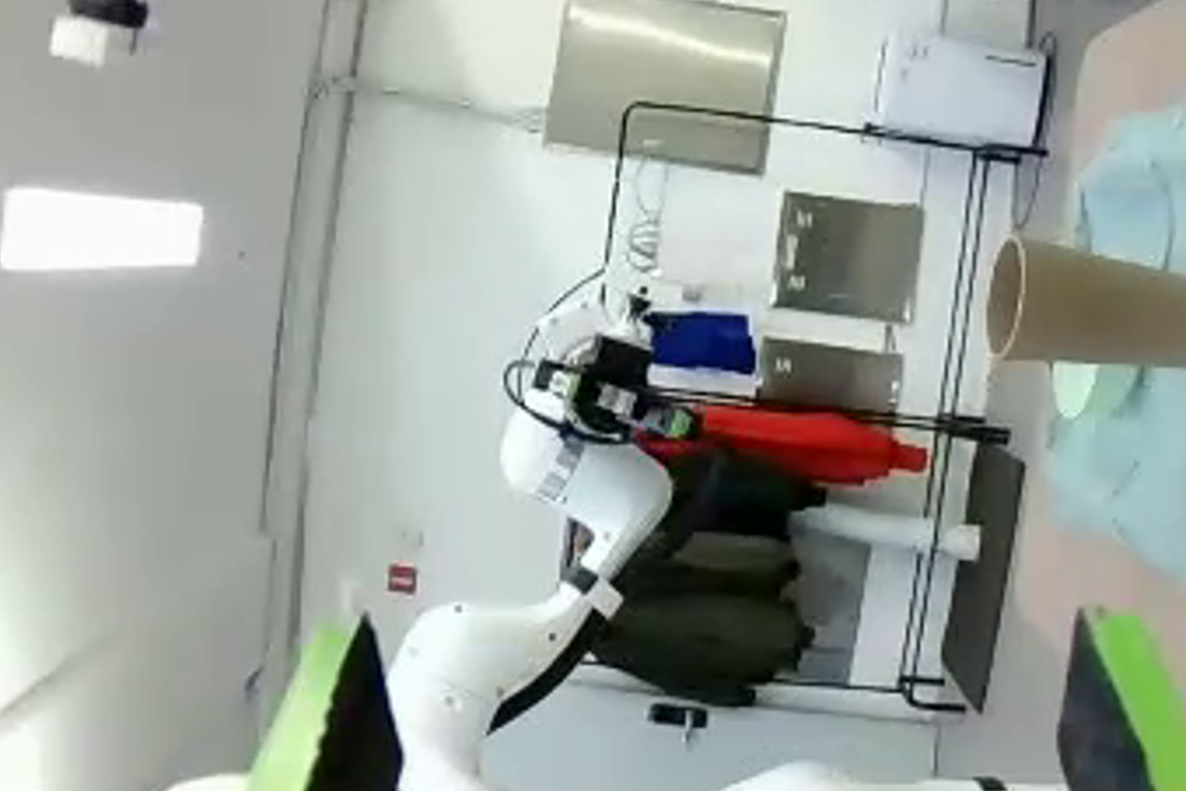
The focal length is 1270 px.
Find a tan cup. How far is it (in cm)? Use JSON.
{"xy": [1061, 306], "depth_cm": 82.9}
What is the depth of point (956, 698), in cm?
416.1
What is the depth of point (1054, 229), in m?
3.980
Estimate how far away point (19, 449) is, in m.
2.576
